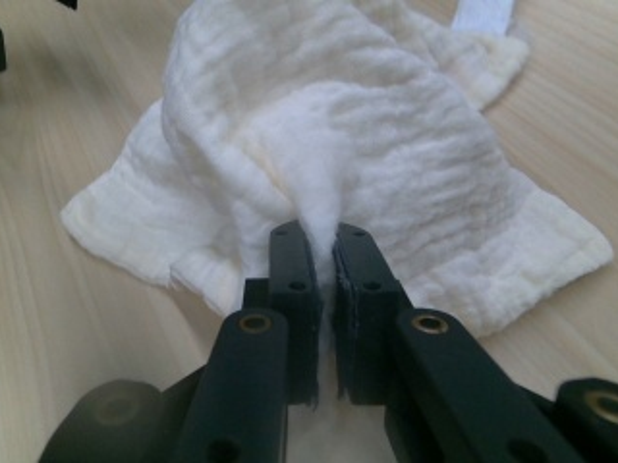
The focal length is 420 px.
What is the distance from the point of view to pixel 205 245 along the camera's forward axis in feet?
0.560

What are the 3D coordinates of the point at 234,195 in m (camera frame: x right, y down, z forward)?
(-0.024, -0.011, 0.131)

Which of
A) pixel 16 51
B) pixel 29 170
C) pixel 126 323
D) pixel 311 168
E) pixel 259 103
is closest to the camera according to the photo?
pixel 311 168

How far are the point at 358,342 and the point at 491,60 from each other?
0.197m

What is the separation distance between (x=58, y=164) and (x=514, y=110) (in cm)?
23.6

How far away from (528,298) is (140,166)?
0.162m

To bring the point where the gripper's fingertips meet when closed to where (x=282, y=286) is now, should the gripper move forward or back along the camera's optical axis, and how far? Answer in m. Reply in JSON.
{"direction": "back", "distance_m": 0.035}

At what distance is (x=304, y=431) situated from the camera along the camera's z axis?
0.130 metres

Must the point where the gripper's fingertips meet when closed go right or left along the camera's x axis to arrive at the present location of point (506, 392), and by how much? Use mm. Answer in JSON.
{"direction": "right", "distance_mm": 24}

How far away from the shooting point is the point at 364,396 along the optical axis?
0.263ft

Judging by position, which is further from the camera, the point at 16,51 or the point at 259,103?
the point at 16,51

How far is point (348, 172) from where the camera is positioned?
0.131 m

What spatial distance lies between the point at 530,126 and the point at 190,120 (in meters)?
0.152

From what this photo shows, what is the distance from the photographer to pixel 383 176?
13.9cm

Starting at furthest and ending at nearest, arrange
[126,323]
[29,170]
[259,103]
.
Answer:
[29,170], [126,323], [259,103]

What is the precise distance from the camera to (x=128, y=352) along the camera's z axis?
0.161 metres

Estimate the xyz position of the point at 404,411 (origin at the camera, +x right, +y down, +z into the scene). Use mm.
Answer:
(16, 30, 71)

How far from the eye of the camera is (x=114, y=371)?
15.7cm

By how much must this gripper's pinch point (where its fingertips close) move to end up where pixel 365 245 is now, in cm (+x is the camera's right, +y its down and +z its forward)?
(1.2, -0.5, -1.8)

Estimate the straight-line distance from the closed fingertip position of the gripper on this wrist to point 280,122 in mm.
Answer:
51

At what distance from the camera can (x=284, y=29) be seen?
0.138 meters

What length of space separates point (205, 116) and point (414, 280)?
0.290 ft

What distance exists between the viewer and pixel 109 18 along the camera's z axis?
0.296m

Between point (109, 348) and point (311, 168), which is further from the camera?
point (109, 348)

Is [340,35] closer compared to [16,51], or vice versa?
[340,35]

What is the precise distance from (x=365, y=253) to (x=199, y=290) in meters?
0.089

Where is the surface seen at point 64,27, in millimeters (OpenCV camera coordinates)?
(-183, -153, 299)
